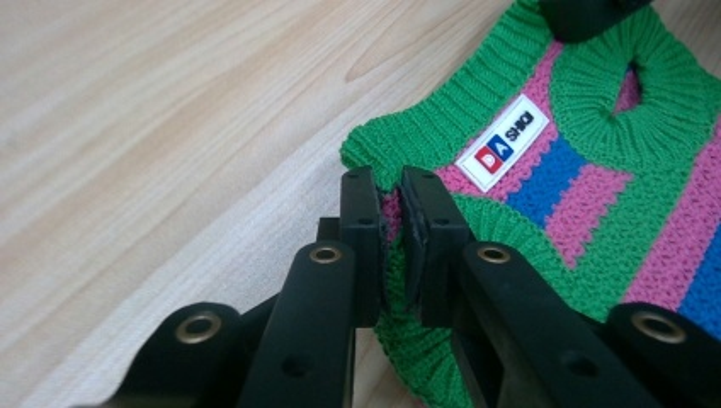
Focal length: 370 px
Input: Where in the image do you see a white label, and how far from the camera (in cm)? It may not be in the frame, in which case answer "absent".
Output: (502, 141), 12.1 cm
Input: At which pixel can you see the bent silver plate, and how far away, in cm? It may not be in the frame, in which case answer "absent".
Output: absent
